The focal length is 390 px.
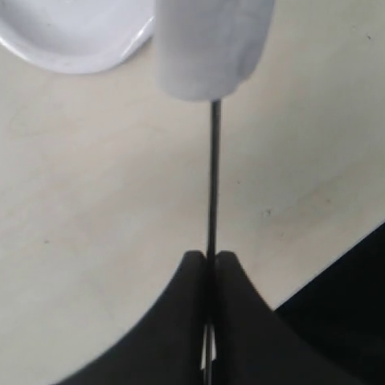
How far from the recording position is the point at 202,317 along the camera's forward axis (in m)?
0.09

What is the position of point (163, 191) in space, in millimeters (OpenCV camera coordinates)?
(-13, 0, 173)

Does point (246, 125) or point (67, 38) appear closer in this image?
point (67, 38)

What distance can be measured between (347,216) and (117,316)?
0.414ft

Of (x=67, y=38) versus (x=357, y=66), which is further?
(x=357, y=66)

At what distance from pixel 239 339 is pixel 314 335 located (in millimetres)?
234

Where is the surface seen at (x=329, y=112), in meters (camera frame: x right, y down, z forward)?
(0.068, -0.040, 0.195)

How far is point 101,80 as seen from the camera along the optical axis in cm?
15.6

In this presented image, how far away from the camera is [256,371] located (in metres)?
0.06

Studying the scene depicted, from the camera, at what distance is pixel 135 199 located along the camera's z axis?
0.17 m

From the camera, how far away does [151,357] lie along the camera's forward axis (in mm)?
67

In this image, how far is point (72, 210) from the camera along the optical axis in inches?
6.33

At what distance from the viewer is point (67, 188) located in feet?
0.52

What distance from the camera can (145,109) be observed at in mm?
164

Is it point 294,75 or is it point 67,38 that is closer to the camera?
point 67,38

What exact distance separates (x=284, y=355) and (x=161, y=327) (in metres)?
0.02

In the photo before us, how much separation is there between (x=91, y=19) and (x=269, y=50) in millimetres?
79
